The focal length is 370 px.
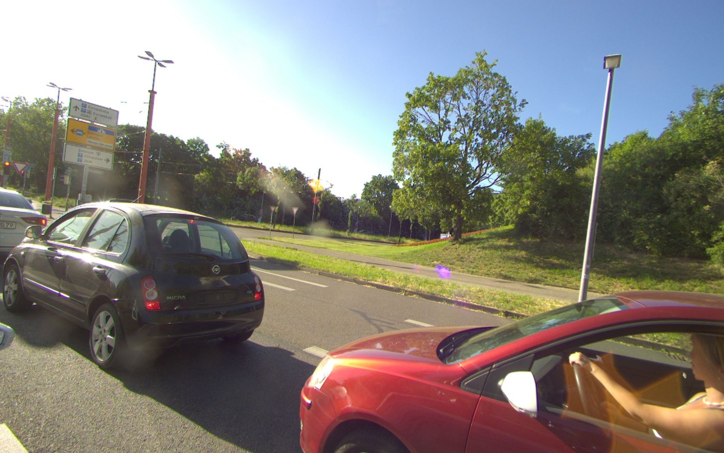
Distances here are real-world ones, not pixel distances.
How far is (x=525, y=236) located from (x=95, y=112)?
980 inches

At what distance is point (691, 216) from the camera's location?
16.5 meters

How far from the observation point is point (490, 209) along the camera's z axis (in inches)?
801

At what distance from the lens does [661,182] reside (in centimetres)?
1922

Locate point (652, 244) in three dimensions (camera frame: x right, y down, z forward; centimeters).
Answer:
(1298, 32, 1671)

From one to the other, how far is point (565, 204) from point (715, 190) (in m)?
5.82

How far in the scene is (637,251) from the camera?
57.5 feet

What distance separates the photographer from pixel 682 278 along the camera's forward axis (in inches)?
579

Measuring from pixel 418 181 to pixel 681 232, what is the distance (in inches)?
476

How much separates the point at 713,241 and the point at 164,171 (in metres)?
68.9

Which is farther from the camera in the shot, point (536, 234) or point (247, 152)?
point (247, 152)

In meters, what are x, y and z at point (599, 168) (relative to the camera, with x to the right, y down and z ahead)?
(5.86, -1.61, 9.24)

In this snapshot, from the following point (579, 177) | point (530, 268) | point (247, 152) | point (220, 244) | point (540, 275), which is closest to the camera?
point (220, 244)

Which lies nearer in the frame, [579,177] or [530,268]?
[530,268]

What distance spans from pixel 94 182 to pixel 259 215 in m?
27.4

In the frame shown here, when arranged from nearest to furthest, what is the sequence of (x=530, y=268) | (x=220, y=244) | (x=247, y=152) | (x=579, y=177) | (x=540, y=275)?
1. (x=220, y=244)
2. (x=540, y=275)
3. (x=530, y=268)
4. (x=579, y=177)
5. (x=247, y=152)

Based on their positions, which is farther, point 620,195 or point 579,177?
point 579,177

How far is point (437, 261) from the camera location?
68.7ft

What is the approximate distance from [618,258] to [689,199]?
3813 mm

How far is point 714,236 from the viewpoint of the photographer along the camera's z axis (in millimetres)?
15580

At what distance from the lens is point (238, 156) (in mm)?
76312

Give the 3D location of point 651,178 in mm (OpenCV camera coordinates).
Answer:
(14604, -2822, 18915)

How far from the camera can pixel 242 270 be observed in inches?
167
